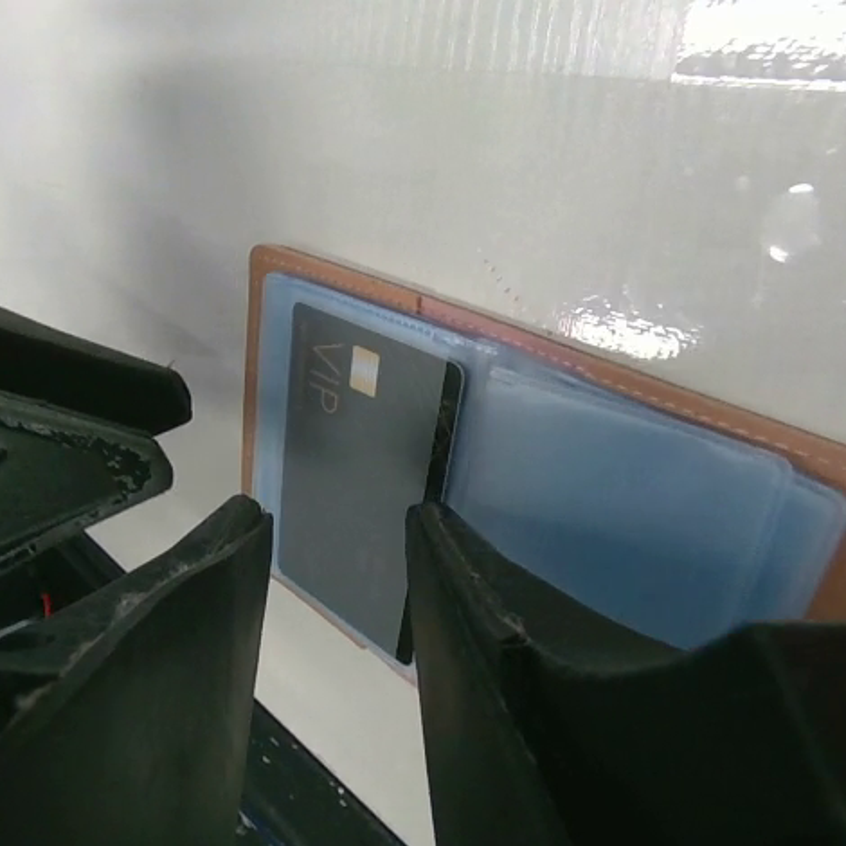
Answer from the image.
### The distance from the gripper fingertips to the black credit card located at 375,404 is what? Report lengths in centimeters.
About 3.6 centimeters.

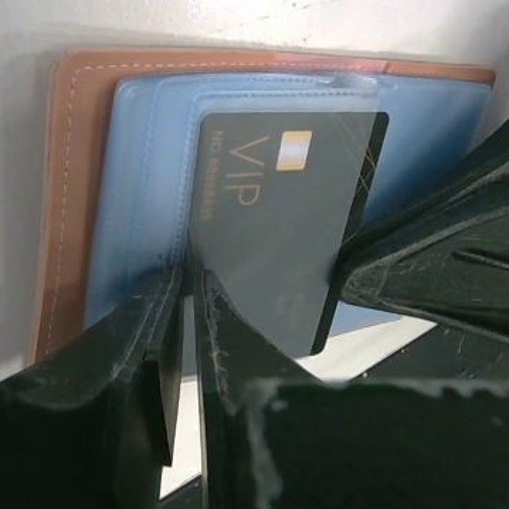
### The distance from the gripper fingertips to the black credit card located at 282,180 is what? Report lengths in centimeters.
About 3.7 centimeters.

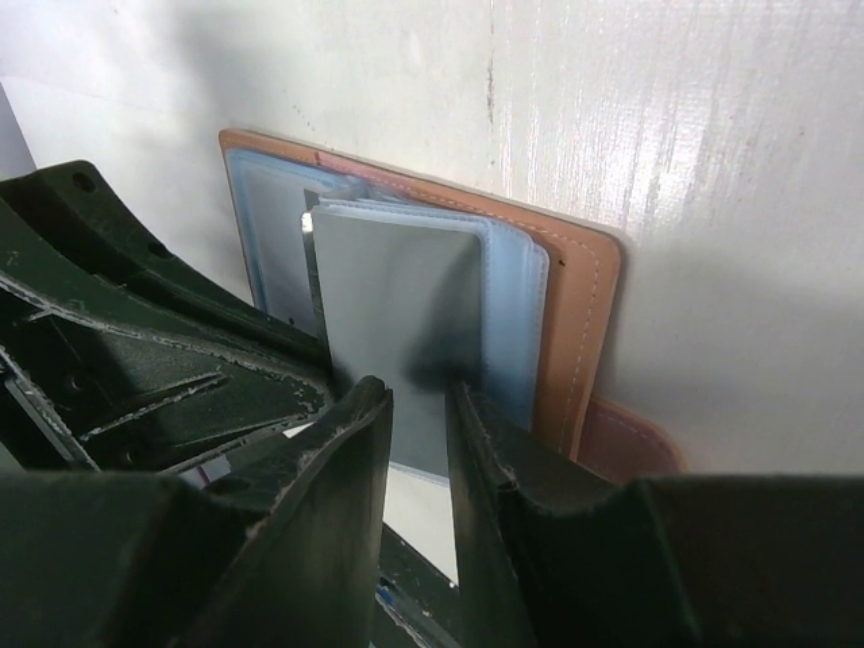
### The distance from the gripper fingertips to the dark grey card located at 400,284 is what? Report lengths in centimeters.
About 2.9 centimeters.

